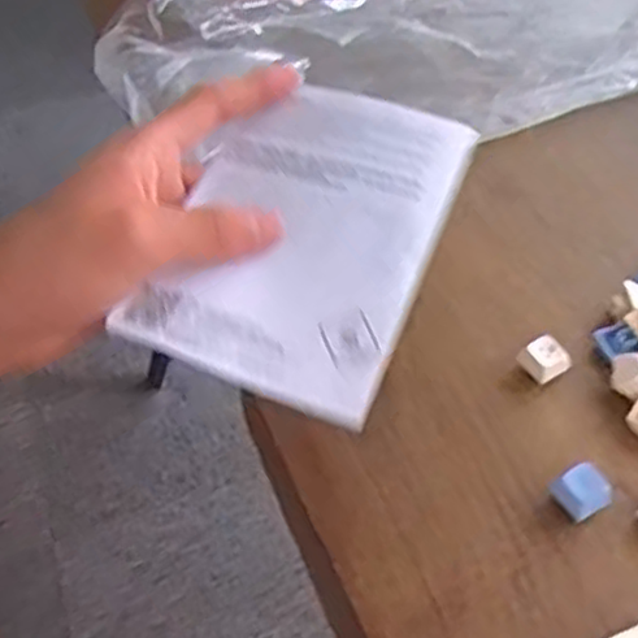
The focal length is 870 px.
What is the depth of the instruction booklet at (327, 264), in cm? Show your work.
Endpoints: (350, 93), (233, 384)
Actual size ≈ 12.5 cm
Apparent size = √((350 − 233)² + (384 − 93)²) = 314 px
Depth = focal length × actual size / apparent size = 870 × 12.5 / 314 = 34.6 cm
